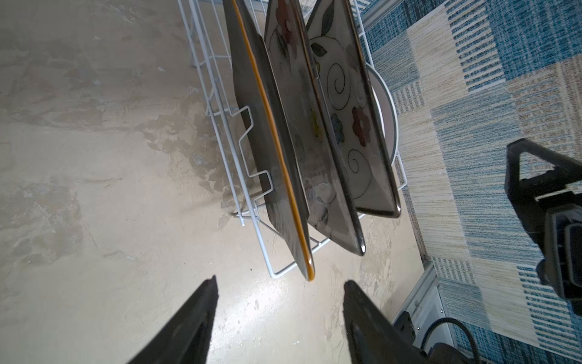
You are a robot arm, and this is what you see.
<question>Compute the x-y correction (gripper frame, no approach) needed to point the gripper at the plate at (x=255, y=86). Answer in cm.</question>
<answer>1.7 to the left, 7.7 up</answer>
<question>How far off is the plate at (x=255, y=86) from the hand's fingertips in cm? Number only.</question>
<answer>11.5</answer>
